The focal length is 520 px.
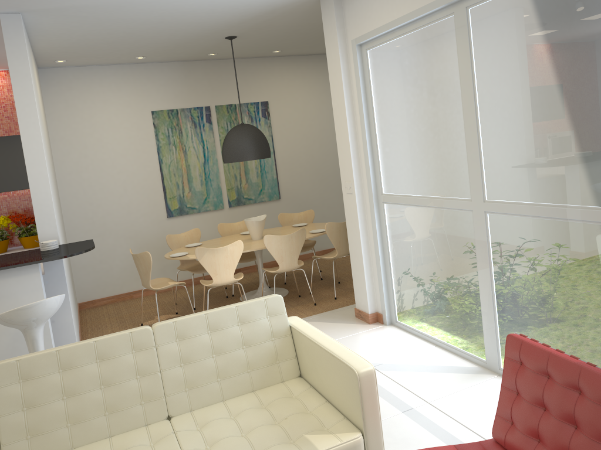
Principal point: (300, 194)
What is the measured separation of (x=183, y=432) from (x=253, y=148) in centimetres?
388

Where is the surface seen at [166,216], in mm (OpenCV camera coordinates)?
(-1877, 312, 7303)

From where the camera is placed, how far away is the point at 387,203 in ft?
15.6

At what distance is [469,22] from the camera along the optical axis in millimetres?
3495

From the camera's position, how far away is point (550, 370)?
2185 millimetres

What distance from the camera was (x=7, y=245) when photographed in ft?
20.2

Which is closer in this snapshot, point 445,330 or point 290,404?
point 290,404

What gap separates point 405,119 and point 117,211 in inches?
174

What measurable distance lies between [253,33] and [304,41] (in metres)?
1.06

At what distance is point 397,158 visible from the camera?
178 inches

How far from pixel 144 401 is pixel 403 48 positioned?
125 inches

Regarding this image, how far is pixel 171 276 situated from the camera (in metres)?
7.38

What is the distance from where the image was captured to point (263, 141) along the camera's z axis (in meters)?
6.22

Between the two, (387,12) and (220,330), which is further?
(387,12)

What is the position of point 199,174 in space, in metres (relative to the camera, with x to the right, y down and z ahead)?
(-1.46, -0.28, 7.47)

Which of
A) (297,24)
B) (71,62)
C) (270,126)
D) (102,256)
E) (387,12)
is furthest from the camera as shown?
(270,126)

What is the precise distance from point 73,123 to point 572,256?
604cm

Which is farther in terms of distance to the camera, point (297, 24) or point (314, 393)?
point (297, 24)

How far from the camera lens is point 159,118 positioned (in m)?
7.21

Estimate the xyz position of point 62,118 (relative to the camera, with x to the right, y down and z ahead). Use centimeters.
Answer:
(-309, -98, 674)

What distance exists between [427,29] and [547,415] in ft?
9.09

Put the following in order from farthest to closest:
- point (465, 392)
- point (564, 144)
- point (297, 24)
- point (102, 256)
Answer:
point (102, 256)
point (297, 24)
point (465, 392)
point (564, 144)

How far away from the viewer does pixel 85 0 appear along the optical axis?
4.24 metres
